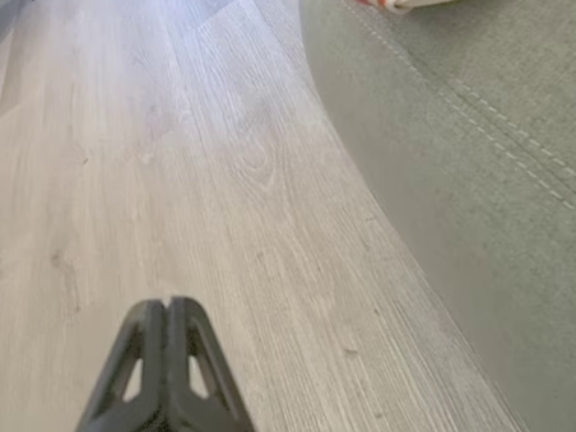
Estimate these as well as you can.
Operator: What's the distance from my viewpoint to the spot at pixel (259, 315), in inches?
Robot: Roughly 29.3 in
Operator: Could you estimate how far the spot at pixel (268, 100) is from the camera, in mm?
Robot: Roughly 1021 mm
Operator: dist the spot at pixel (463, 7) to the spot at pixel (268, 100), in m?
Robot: Roughly 0.730 m
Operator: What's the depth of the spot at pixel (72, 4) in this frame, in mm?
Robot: Roughly 1947 mm
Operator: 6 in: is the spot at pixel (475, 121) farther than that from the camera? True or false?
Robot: True
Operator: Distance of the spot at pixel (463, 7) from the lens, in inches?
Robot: Roughly 12.0 in
